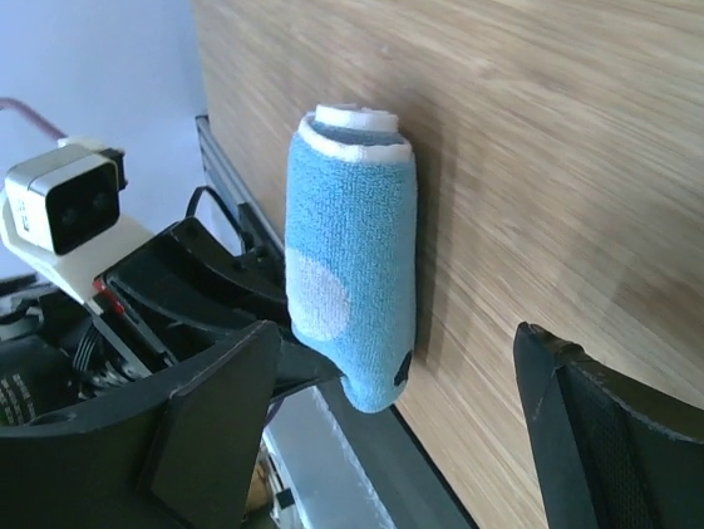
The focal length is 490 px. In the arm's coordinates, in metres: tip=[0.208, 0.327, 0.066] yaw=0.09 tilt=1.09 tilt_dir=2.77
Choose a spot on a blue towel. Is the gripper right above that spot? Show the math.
Blue towel: pixel (349, 229)
Going straight down, the gripper lands at: (530, 293)
Gap right in the picture ≈ -0.059 m
Gap up in the picture ≈ 0.011 m
Picture right, in the arm's axes = (cos(yaw), sin(yaw)) = (cos(0.09), sin(0.09)) = (0.996, 0.090)
Picture up, in the arm's axes = (-sin(yaw), cos(yaw)) = (-0.090, 0.996)
Move = gap right × picture right + gap up × picture up = -0.059 × (0.996, 0.090) + 0.011 × (-0.090, 0.996) = (-0.060, 0.006) m
Goal = tip + move = (0.208, 0.327) + (-0.060, 0.006) = (0.148, 0.333) m
Length of the move = √((-0.060)² + 0.006²) = 0.060 m
Lined up (within 0.02 m)? 0.060 ≥ 0.02, so no
